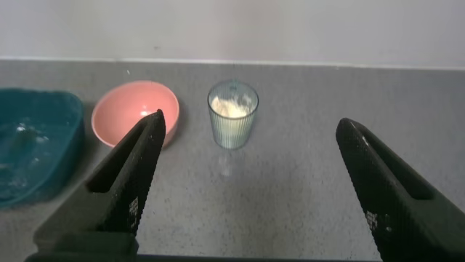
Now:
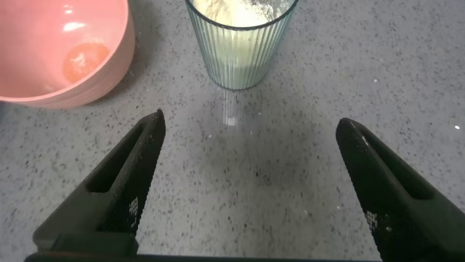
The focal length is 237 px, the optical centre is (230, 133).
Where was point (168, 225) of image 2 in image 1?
[189, 223]
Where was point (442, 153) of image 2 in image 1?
[348, 185]
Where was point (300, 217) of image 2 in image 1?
[267, 219]
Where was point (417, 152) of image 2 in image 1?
[333, 184]
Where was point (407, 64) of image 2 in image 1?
[326, 137]
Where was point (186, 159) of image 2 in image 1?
[201, 186]
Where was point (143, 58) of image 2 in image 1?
[178, 131]
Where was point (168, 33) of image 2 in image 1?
[193, 119]
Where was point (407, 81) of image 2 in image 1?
[327, 146]
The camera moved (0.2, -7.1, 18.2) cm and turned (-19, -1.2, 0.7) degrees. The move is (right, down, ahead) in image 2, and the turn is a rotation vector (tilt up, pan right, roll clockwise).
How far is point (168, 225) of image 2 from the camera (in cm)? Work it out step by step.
Same point in image 1: (189, 223)
Lens distortion: small
Without the rotation = (189, 223) rotated by (19, 1.2, -0.7) degrees = (197, 141)
Shift in y = 141 - 225 = -84 px
Pixels from centre = 141 - 133 = 8 px
Depth = (focal length * move down - pixels from centre * move ahead) / shift = (237 * (-7.1) - 8 * 18.2) / (-84) = (-1682.7 - 145.6) / (-84) = -1828.3 / (-84) = 21.8 cm
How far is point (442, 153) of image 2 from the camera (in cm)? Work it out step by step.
Same point in image 1: (348, 185)
Lens distortion: small
Without the rotation = (348, 185) rotated by (19, 1.2, -0.7) degrees = (352, 104)
Shift in x = 352 - 442 = -90 px
Pixels from centre = 352 - 230 = 122 px
Depth = (focal length * move right - pixels from centre * move ahead) / shift = (237 * 0.2 - 122 * 18.2) / (-90) = (47.4 - 2220.4) / (-90) = -2173 / (-90) = 24.1 cm
